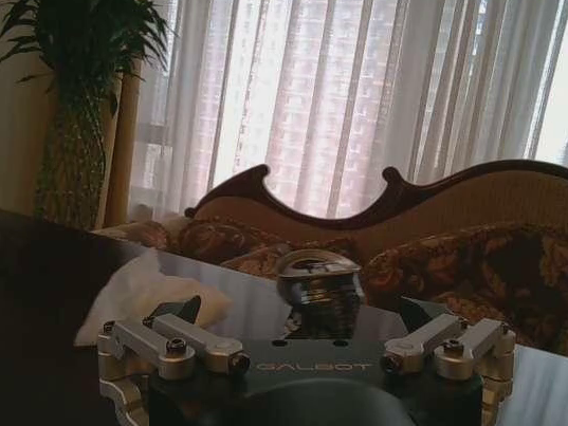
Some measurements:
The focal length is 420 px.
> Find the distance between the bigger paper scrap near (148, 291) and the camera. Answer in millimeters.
The z-distance from the camera to the bigger paper scrap near (148, 291) is 340 mm.
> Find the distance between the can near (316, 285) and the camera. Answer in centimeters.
In this image, the depth of the can near (316, 285) is roughly 24.4 cm.
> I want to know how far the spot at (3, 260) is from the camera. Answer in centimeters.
Seen from the camera, the spot at (3, 260) lies at a depth of 44.9 cm.
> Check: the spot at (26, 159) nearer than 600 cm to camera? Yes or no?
yes
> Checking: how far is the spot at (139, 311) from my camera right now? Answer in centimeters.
From the lens, the spot at (139, 311) is about 32.3 cm away.
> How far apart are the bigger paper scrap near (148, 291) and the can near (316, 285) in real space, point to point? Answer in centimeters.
Measured point to point, the bigger paper scrap near (148, 291) and the can near (316, 285) are 16.4 cm apart.
